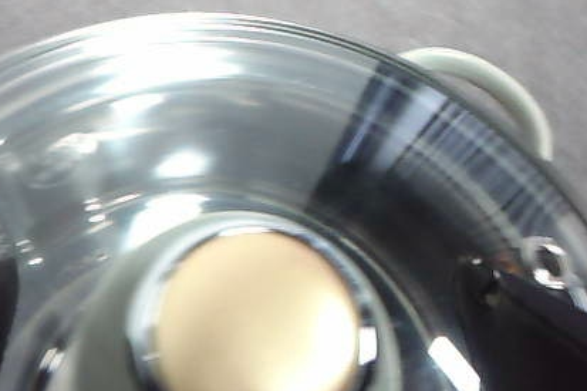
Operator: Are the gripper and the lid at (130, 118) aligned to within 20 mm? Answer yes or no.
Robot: no
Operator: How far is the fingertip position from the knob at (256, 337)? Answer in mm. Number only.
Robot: 14
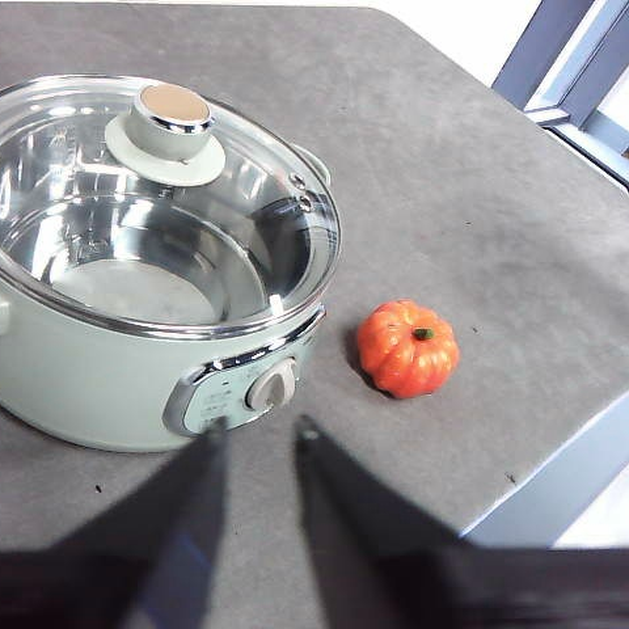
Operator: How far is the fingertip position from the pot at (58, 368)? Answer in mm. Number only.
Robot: 214
